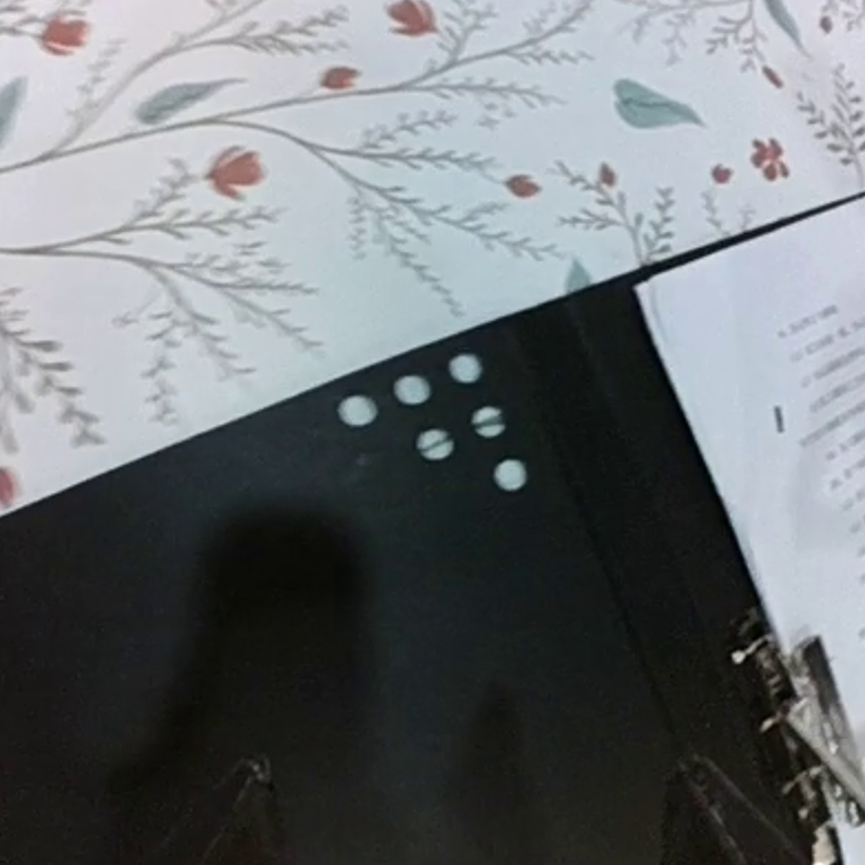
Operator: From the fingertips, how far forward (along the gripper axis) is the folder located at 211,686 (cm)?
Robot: 6.2 cm or so.
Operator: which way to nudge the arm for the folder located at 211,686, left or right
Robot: The answer is left.
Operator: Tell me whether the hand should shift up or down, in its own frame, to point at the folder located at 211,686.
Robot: Go down.
